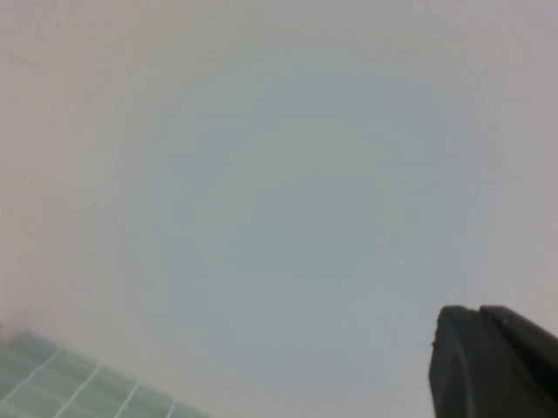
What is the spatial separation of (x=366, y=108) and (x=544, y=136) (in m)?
0.137

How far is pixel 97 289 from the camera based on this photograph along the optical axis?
49.3 cm

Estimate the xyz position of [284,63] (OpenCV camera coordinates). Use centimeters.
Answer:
(0.8, -11.7, 40.1)

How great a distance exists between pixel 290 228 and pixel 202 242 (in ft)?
0.260

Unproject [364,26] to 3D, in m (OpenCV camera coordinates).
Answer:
(0.066, -0.139, 0.386)

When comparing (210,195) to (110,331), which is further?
(110,331)

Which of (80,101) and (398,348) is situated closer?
(80,101)

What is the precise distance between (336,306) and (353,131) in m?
0.164

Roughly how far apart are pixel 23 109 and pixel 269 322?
0.918ft

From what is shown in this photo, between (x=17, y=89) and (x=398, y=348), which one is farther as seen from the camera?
(x=398, y=348)

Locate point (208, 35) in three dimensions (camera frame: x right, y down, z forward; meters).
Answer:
(-0.049, -0.136, 0.397)

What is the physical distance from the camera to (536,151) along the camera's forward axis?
0.412m

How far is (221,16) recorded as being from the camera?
39.1cm

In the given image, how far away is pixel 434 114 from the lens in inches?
16.04

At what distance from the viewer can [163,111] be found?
16.71 inches

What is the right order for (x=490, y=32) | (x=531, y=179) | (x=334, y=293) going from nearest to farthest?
(x=490, y=32) → (x=531, y=179) → (x=334, y=293)

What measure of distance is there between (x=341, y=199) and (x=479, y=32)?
0.525 ft

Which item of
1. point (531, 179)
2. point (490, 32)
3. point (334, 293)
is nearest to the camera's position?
point (490, 32)

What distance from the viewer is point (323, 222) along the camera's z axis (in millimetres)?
450

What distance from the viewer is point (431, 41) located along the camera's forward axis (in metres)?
0.387

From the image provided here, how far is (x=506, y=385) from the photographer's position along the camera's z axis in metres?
0.080

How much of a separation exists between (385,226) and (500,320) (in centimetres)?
34.5

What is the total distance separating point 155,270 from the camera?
48.1 centimetres
